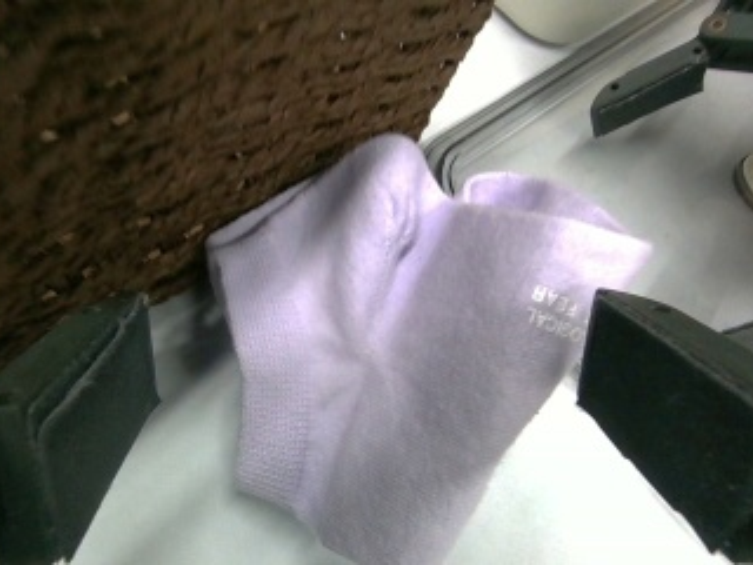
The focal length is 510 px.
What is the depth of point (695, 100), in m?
0.24
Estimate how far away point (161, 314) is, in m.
0.15
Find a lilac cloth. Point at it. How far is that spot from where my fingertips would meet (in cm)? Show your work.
Where the fingertips would meet: pixel (362, 316), depth ≈ 11.4 cm
Lilac cloth: pixel (405, 293), depth ≈ 12.8 cm
Forward = object depth − fingertip depth = 12.8 − 11.4 = 1.4 cm
Right of the fingertips ≈ 1.2 cm
Down from the fingertips ≈ -0.5 cm
Straight-line distance = √(forward² + right² + down²) = √(1.4² + 1.2² + (-0.5)²) = 1.9 cm
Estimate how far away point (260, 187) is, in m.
0.14
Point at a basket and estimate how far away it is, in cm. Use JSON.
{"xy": [55, 135], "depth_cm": 7.1}
